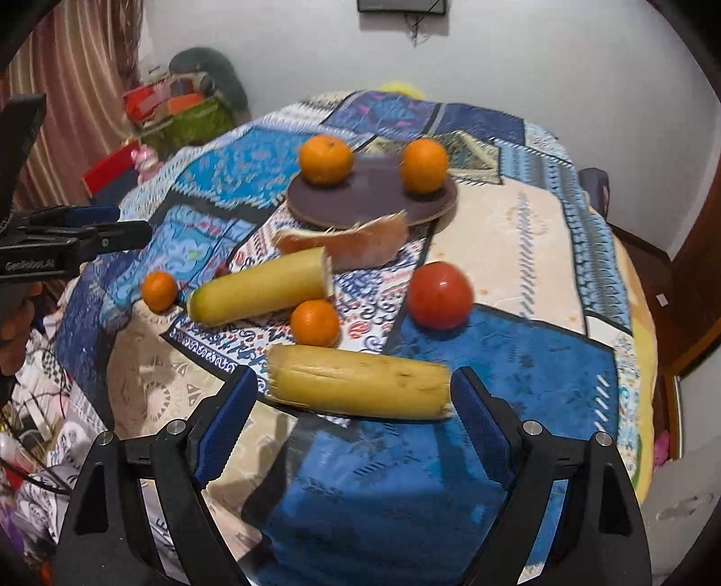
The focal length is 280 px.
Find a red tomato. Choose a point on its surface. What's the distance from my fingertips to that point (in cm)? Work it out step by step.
Where the fingertips would meet: pixel (354, 375), depth: about 12.9 cm
Red tomato: pixel (439, 295), depth: about 17.3 cm
Ahead = object depth - fingertip depth = 17.3 - 12.9 = 4.4 cm
Right of the fingertips: about 5.5 cm
Down from the fingertips: about -3.8 cm
Straight-line distance = sqrt(ahead^2 + right^2 + down^2) = sqrt(4.4^2 + 5.5^2 + (-3.8)^2) = 8.0 cm
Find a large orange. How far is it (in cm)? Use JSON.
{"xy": [324, 157], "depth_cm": 28.4}
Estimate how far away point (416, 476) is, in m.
0.130
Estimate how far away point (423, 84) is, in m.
0.998
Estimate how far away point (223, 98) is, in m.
1.154
